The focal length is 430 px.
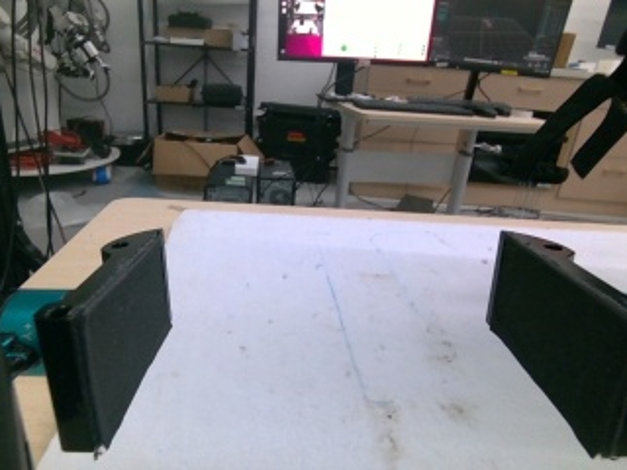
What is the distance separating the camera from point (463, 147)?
2062mm

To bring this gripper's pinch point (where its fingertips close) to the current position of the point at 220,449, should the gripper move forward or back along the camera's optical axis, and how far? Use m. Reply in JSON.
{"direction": "forward", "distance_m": 0.061}

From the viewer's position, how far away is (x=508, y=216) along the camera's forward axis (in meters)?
2.756

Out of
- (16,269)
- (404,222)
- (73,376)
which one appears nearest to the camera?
(73,376)

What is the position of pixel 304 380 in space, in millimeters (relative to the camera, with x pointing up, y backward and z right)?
(-75, -218, -5)

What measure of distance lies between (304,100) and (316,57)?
4.932 feet

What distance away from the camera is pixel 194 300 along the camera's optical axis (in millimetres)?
277

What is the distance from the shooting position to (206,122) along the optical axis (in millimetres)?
3105

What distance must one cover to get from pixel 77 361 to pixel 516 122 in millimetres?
1781

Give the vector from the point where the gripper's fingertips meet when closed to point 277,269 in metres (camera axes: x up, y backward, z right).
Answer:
(-0.019, -0.217, -0.031)

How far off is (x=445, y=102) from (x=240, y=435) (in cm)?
189.4

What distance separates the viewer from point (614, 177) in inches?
110.82

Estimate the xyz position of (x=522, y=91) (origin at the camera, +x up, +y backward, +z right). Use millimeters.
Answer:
(863, -2611, 1244)

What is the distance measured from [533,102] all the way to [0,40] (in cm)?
296.7

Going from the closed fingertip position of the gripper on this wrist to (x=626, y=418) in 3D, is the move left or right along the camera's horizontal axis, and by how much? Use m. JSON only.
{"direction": "right", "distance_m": 0.047}

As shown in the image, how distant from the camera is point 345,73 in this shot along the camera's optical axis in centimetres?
182.4

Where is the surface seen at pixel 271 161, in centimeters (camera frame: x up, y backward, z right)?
(35.1, -202.7, -20.5)

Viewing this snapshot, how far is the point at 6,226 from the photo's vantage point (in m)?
1.008

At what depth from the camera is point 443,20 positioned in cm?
181.5

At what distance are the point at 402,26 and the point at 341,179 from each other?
664mm

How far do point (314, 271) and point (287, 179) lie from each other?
1.461m

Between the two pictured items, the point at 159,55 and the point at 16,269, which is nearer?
the point at 16,269

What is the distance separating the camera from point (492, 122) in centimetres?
154.7

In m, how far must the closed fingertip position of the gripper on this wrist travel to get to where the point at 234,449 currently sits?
0.109

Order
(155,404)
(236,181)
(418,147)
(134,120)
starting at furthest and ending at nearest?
(134,120), (418,147), (236,181), (155,404)

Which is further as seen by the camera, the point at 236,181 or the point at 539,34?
the point at 539,34
